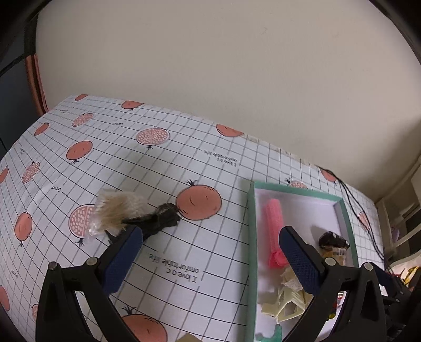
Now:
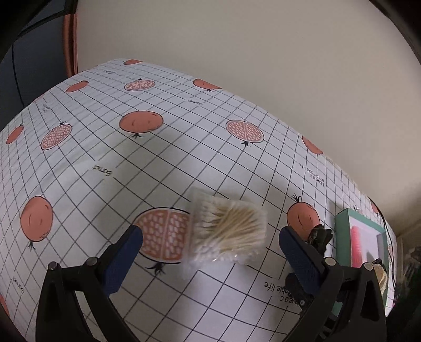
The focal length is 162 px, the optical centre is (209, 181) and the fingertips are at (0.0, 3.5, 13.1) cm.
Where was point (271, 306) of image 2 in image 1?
[157, 276]
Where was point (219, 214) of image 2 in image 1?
[106, 202]
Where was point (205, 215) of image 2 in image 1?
[98, 204]
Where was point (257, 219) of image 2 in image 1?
[128, 201]
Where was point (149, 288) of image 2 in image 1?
[76, 255]
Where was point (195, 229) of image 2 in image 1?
[94, 214]
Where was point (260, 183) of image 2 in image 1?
[154, 176]
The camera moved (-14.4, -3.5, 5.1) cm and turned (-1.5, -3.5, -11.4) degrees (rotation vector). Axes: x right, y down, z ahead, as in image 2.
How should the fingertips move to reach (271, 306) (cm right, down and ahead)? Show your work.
In image 1: (157, 276)
Lens distortion: too large to triangulate
Depth: about 12.8 cm
Right of the camera: about 6.7 cm
Down from the camera: about 13.7 cm
Offset = (right, down, depth) - fingertips = (6.7, 13.7, 12.8) - (0.0, 3.5, 13.1) = (6.7, 10.2, -0.3) cm
Between the fingers? no
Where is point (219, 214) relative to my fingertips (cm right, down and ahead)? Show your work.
In image 1: (106, 202)
Lens distortion: too large to triangulate
Depth: about 15.0 cm
Right of the camera = (x - centre x) * depth / focal length = (219 - 209) * 15.0 / 162 = 0.9 cm
Down from the camera = (y - centre y) * depth / focal length = (214 - 181) * 15.0 / 162 = 3.1 cm
Offset = (right, down, depth) - fingertips = (0.9, 3.1, 15.0) - (0.0, 3.5, 13.1) = (0.9, -0.4, 1.9) cm
Between the fingers? no
